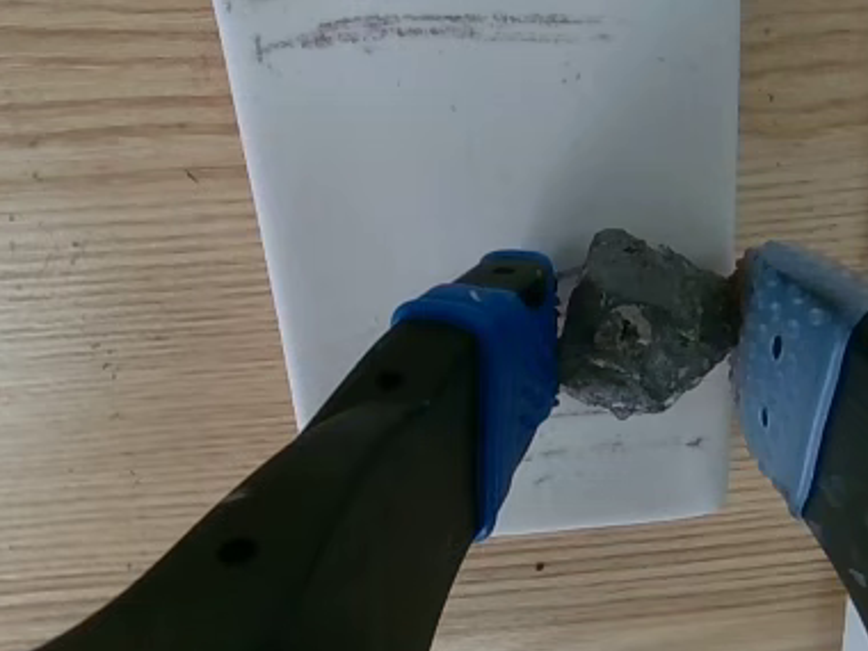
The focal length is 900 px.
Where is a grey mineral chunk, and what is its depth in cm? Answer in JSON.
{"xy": [636, 330], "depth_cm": 12.6}
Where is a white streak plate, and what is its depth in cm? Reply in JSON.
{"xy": [444, 108], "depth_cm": 10.8}
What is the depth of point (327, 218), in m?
0.112
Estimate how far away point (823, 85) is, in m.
0.123
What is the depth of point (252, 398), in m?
0.137
